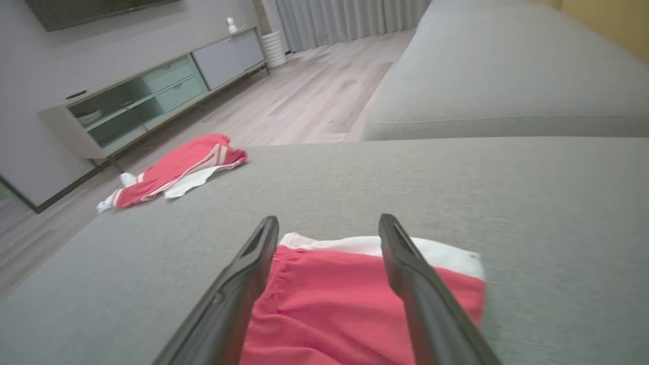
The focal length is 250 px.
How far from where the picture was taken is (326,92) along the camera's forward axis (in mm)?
1888

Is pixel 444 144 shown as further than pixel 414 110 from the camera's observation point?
No

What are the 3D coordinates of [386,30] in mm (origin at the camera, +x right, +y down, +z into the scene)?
(783, -2204, 3142)

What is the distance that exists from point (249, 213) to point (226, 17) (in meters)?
3.227

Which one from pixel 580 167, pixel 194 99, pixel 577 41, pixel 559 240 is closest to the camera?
pixel 559 240

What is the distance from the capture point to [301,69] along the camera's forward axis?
272.9 centimetres

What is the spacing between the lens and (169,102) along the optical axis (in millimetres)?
1923

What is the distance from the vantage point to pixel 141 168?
1661 mm

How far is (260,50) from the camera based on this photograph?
2.747m

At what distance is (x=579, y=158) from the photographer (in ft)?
0.834

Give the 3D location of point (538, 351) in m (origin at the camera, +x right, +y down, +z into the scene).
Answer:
(0.127, 0.089, 0.143)

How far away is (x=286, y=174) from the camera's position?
1.209 ft

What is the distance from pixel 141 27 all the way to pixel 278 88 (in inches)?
46.64

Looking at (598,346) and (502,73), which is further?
(502,73)

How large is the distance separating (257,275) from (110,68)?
8.433 ft

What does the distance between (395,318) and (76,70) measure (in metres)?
2.511

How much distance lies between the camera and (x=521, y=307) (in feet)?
0.529

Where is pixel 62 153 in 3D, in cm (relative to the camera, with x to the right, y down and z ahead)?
(-181.0, -33.8, 163.8)

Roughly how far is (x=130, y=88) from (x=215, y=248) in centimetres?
214.9

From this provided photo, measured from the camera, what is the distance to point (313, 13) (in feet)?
10.945

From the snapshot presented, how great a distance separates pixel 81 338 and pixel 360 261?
1.038 feet

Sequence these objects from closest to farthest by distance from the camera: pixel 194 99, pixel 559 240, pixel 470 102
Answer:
1. pixel 559 240
2. pixel 470 102
3. pixel 194 99

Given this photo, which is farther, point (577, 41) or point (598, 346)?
point (577, 41)
